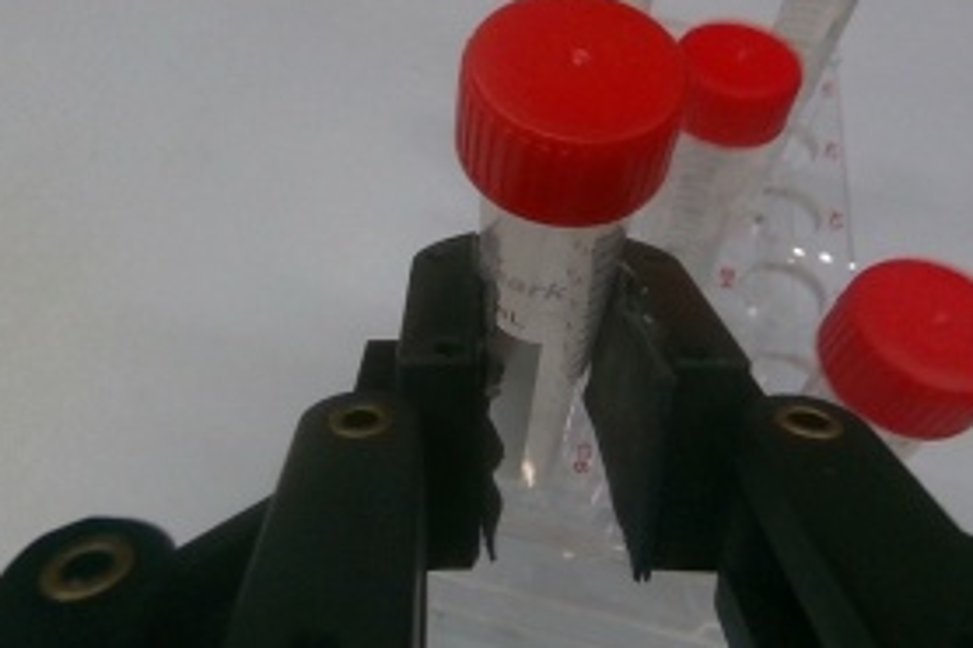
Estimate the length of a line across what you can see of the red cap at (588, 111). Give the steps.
Physical size ≈ 1.9 cm
Edges: (458, 97), (678, 121)
Size in the image = √((678 - 458)² + (121 - 97)²) = 221 px
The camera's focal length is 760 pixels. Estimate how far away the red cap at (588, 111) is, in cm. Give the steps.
Distance = focal length × physical size / size in the image = 760 × 1.9 / 221 = 6.5 cm
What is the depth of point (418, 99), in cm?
30.7
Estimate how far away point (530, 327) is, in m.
0.088
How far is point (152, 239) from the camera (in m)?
0.262
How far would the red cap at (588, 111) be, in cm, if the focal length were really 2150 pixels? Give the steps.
Distance = focal length × physical size / size in the image = 2150 × 1.9 / 221 = 18.5 cm
